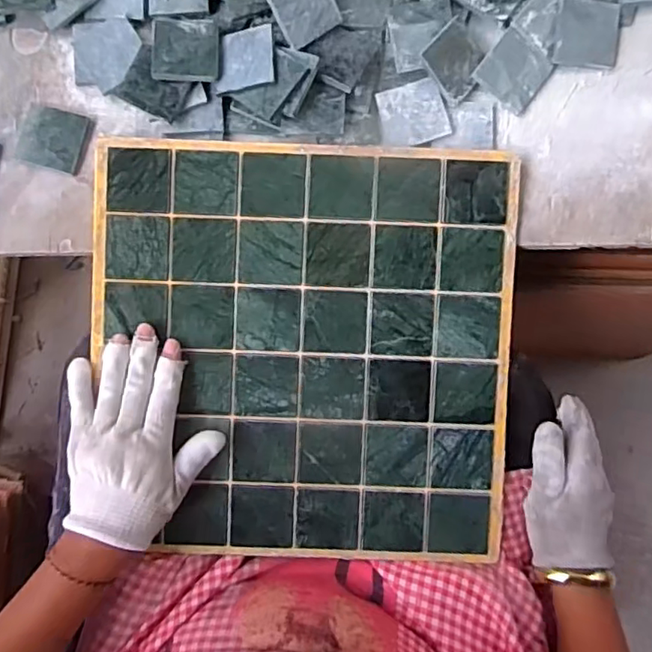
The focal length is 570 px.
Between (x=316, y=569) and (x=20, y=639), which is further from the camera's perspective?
(x=316, y=569)

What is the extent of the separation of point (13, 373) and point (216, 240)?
0.646 m

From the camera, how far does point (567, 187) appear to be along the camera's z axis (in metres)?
0.456

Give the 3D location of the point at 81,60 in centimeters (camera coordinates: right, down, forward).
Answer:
(-20.0, -21.6, 45.1)

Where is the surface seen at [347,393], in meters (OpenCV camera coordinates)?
(0.016, 0.053, 0.449)

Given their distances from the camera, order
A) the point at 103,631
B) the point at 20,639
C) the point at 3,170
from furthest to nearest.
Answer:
the point at 3,170, the point at 103,631, the point at 20,639

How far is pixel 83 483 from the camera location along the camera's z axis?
1.351 feet

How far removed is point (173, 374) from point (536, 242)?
30.2 cm

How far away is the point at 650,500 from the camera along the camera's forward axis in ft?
3.022

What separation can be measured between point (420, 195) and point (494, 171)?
59mm

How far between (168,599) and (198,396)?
0.512ft

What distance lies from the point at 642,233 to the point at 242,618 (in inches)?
16.64

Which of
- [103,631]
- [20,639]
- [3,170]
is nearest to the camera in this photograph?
[20,639]

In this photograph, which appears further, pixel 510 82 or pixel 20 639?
pixel 510 82

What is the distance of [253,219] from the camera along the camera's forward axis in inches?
17.44

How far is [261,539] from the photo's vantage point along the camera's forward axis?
17.67 inches

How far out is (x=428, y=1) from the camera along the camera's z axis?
442 mm

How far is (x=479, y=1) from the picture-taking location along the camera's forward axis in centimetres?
45.2

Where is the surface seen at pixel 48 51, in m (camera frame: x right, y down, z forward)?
(-0.229, -0.227, 0.455)

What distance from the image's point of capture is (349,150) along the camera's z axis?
1.449 feet

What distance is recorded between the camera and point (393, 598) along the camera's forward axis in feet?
1.484

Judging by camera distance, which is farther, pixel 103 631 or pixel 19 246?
pixel 19 246

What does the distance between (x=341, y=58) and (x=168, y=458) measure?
0.334 meters
